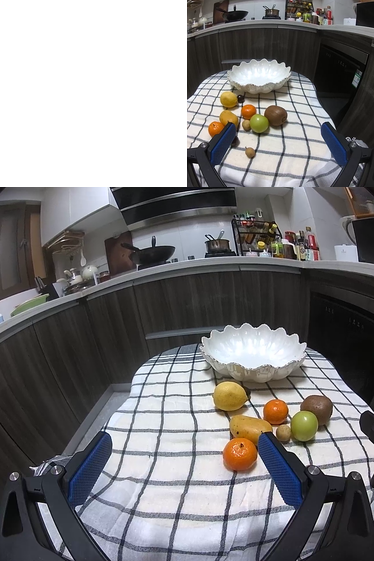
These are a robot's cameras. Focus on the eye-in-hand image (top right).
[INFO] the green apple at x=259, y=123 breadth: 4.8 cm
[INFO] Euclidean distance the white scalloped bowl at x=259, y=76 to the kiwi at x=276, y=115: 31.6 cm
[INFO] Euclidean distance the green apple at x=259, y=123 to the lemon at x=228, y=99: 14.0 cm
